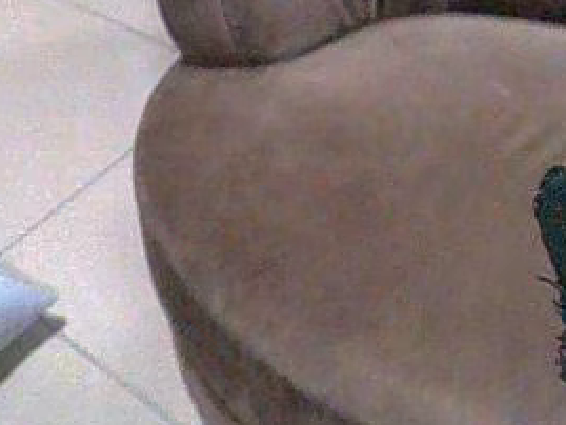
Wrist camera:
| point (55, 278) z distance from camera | 112.5 cm |
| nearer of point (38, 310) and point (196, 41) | Point (196, 41) |
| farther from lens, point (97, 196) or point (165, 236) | Point (97, 196) |
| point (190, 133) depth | 78.5 cm |
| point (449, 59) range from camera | 83.1 cm |
